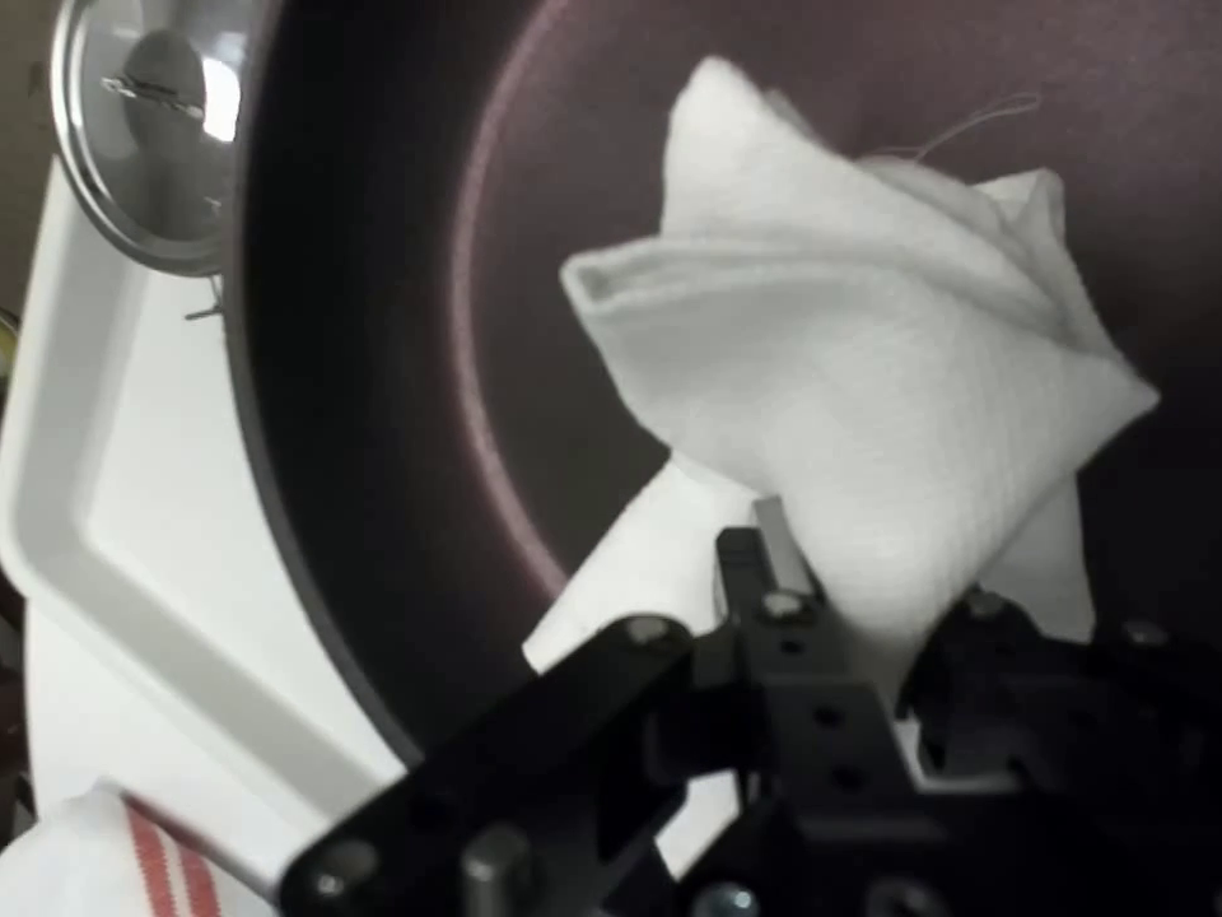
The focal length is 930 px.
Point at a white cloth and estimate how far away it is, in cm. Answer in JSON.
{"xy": [97, 864], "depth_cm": 38.5}
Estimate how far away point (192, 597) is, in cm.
36.6
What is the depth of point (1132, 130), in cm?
19.9
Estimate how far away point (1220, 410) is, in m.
0.203
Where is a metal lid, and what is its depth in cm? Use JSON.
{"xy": [148, 55], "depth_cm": 26.7}
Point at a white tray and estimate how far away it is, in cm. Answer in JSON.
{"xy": [125, 517], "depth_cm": 37.3}
